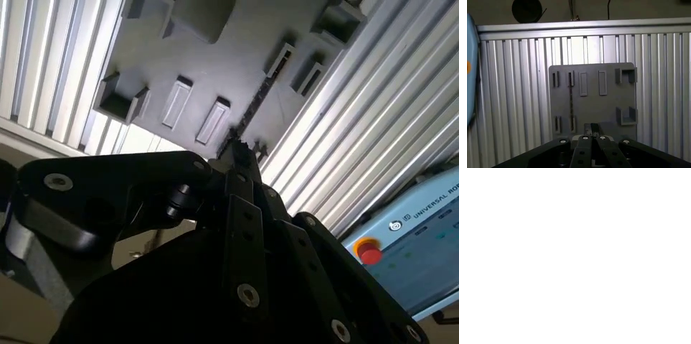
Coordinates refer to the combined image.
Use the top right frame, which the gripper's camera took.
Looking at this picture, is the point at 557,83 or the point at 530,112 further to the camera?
the point at 530,112

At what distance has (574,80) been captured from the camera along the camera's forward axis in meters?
0.331

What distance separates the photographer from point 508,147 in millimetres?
345

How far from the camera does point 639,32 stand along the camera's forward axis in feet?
1.103

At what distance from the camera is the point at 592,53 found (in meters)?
0.337

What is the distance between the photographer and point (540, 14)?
112.5 cm

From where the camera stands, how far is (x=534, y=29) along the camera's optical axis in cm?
33.3

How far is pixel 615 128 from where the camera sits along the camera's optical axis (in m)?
0.341

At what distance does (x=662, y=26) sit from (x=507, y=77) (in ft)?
1.313

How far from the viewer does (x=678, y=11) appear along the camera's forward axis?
1.121 metres

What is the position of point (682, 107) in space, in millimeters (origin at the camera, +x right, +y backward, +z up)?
(262, -347, -56)

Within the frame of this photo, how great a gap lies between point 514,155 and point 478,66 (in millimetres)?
235

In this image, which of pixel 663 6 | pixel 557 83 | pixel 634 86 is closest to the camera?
pixel 557 83

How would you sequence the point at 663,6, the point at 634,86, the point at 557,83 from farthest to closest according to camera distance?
1. the point at 663,6
2. the point at 634,86
3. the point at 557,83

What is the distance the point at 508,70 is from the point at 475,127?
165 millimetres

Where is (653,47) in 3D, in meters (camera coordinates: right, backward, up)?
(0.183, -0.338, 0.093)

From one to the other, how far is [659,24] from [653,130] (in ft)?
0.867

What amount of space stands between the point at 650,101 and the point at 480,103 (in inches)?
16.69

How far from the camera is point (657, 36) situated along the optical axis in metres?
0.339

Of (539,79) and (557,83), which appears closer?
(557,83)

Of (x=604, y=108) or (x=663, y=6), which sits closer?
(x=604, y=108)

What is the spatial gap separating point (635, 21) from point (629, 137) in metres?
0.285

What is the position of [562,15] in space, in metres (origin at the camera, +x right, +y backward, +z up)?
(-0.136, -1.135, 0.577)
